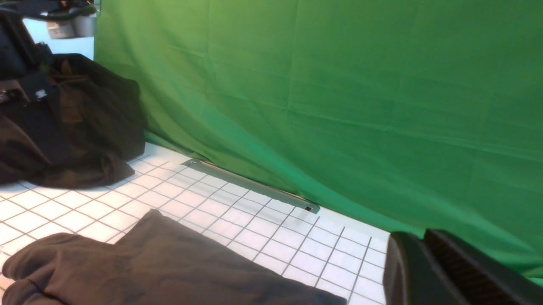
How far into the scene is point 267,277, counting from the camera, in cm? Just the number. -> 46.7
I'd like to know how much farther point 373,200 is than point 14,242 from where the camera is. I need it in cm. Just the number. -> 19.0
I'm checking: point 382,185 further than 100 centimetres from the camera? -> No.
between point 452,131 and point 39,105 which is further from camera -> point 452,131
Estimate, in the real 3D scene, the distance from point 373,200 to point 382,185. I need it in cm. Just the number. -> 3.4
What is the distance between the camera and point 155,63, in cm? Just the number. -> 81.1
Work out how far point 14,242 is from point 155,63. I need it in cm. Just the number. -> 44.3
